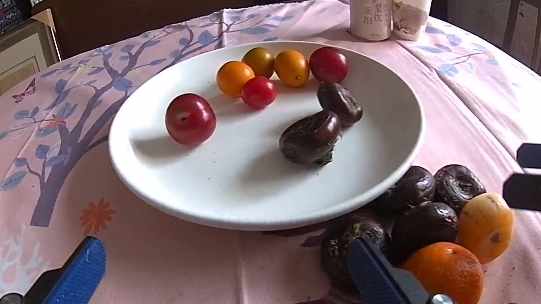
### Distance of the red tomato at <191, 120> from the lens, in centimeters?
22.2 centimeters

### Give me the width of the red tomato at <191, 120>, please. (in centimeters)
3.8 centimeters

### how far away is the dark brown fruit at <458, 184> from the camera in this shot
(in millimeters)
153 millimeters

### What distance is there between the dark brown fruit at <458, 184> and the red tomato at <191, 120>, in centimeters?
19.8 centimeters

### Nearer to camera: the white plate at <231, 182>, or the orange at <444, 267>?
the orange

